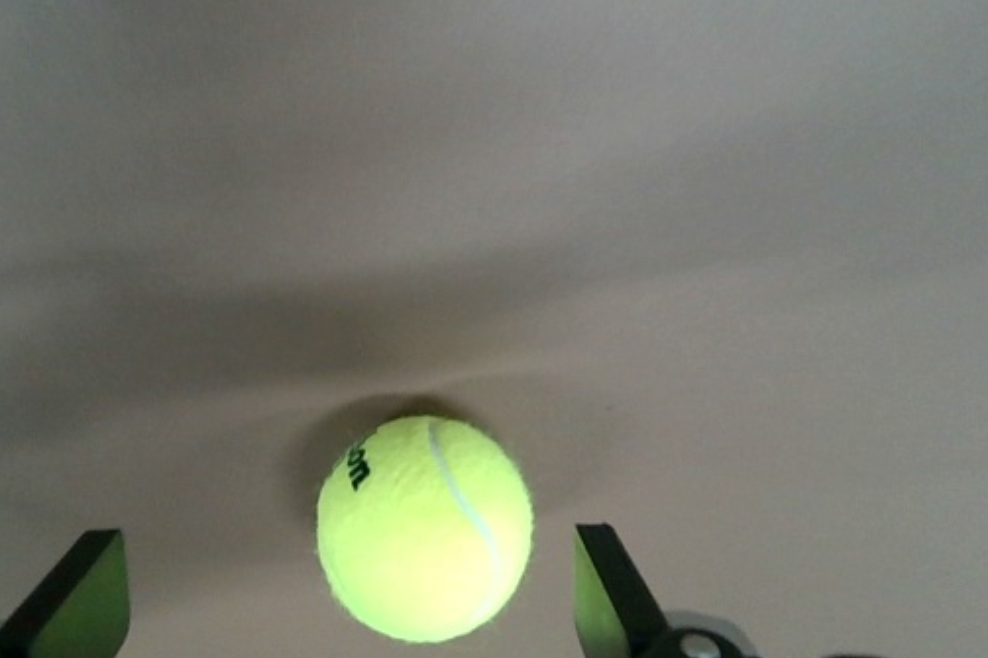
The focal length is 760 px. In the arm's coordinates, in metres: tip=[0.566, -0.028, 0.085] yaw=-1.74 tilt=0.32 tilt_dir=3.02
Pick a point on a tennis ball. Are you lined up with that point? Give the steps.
Tennis ball: at (425, 527)
Spot straight below the gripper: (359, 344)
Gap right in the image ≈ 0.018 m
Gap up in the image ≈ -0.029 m
Image right, in the arm's axes = (cos(yaw), sin(yaw)) = (cos(-1.74), sin(-1.74)) = (-0.168, -0.986)
Image up, in the arm's axes = (-sin(yaw), cos(yaw)) = (0.986, -0.168)
Move = gap right * image right + gap up * image up = 0.018 * (-0.168, -0.986) + (-0.029) * (0.986, -0.168) = (-0.032, -0.013) m
Goal = tip + move = (0.566, -0.028) + (-0.032, -0.013) = (0.534, -0.041) m
Length of the move = sqrt((-0.032)^2 + (-0.013)^2) = 0.035 m
Lined up (within 0.02 m)? 0.035 >= 0.02, so no
